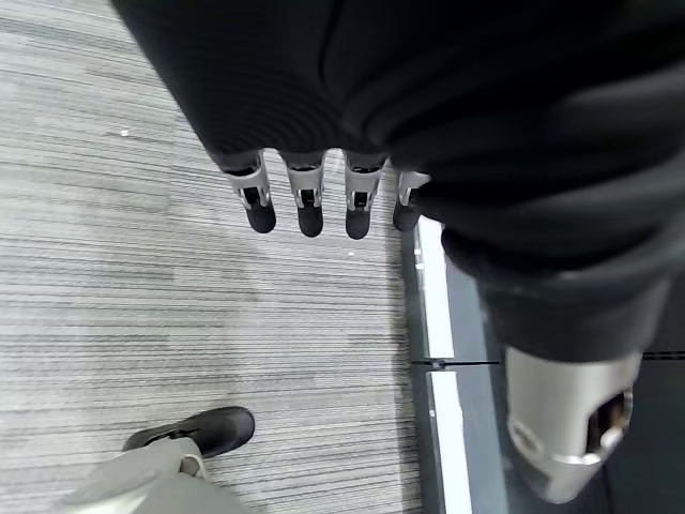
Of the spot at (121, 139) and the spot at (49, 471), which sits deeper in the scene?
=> spot at (121, 139)
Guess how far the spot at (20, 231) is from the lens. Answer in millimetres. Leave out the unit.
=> 522
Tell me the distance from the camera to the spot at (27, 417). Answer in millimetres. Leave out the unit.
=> 474
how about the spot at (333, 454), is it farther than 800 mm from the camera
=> No
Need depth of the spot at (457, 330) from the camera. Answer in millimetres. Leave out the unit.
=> 557
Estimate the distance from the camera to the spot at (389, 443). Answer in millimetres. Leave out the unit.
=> 632
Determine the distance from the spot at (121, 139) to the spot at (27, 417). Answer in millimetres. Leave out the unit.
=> 464
